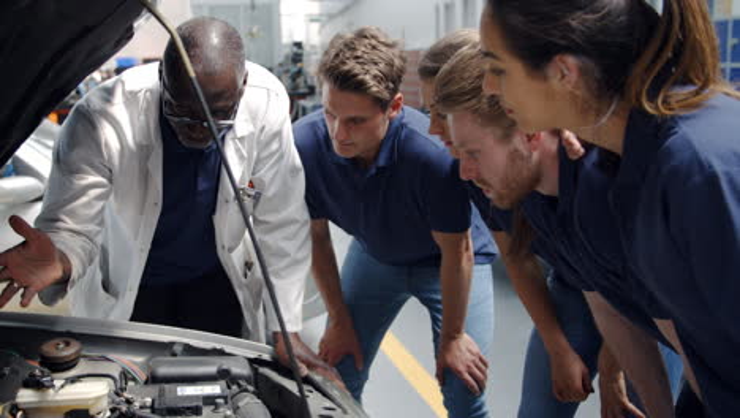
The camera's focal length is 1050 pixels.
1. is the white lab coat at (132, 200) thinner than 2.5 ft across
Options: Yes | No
Yes
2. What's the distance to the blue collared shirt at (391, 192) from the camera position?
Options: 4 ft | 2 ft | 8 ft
8 ft
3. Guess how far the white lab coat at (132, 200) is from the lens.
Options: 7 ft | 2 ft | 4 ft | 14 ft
7 ft
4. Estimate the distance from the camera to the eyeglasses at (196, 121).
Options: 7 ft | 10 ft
7 ft
